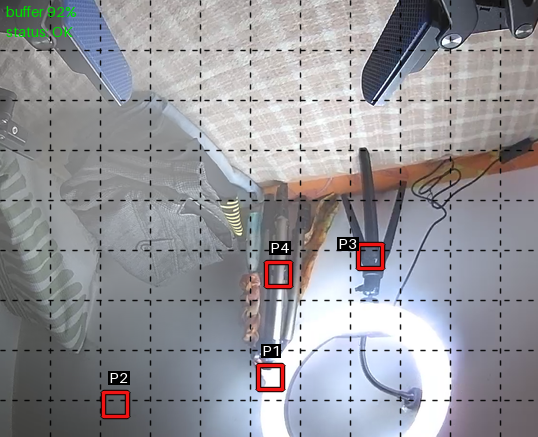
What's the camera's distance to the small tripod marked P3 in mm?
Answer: 402
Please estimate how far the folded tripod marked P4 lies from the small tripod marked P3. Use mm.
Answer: 141
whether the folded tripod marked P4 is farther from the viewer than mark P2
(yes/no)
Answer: No.
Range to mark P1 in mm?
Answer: 390
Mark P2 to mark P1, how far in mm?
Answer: 443
